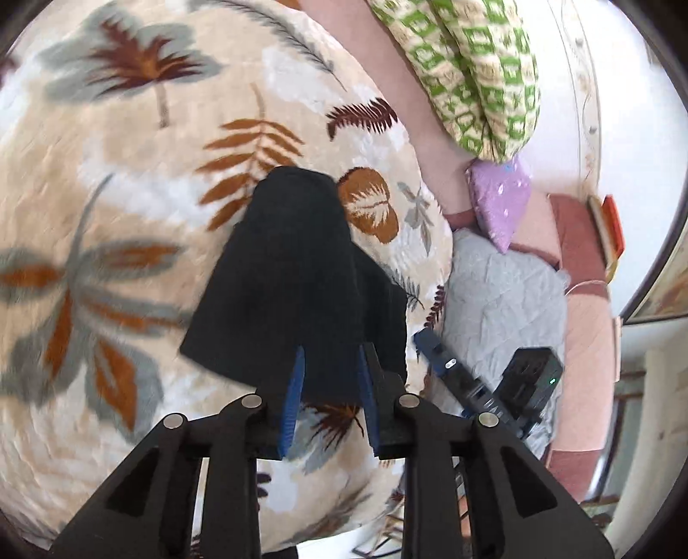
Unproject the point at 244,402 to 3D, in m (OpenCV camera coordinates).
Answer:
(-0.028, 0.039, 0.076)

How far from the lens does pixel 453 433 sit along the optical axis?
64 mm

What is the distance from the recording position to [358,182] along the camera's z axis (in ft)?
1.033

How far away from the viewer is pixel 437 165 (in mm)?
485

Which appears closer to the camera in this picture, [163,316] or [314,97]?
[163,316]

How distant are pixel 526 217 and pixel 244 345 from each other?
0.814 metres

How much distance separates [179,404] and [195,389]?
0.054 feet

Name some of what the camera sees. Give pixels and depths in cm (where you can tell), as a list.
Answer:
- grey cover (503, 301): 51.0 cm
- black pants (297, 275)
- leaf-patterned blanket (128, 214): 12.1 cm

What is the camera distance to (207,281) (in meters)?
0.167

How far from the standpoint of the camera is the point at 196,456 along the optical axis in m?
0.062

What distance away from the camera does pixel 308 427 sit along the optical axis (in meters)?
0.233

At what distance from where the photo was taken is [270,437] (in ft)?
0.220

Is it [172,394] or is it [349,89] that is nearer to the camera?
[172,394]

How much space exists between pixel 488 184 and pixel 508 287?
24.1 centimetres

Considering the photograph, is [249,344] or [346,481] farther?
[346,481]

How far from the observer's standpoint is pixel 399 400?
77 millimetres

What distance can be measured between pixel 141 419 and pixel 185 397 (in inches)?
1.42

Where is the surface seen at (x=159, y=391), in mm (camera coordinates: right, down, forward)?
(-108, 69, 132)
